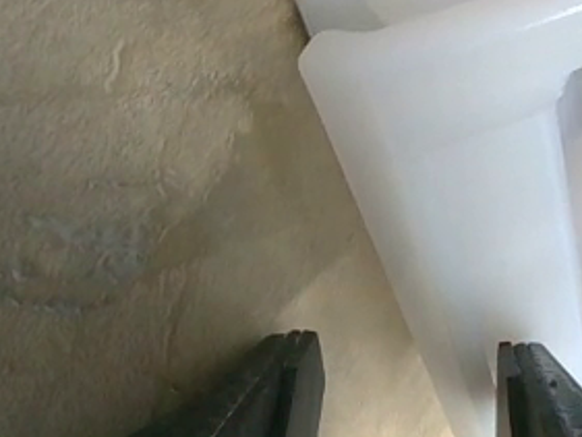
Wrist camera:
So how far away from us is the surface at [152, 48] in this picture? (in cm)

about 11.8 centimeters

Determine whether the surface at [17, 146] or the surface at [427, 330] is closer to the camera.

the surface at [17, 146]

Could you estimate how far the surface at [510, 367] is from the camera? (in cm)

about 12.5 centimeters

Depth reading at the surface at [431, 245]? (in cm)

about 12.1 centimeters

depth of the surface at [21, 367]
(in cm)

about 11.3 centimeters

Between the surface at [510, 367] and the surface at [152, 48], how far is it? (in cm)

about 6.5 centimeters

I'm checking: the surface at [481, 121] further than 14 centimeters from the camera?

no

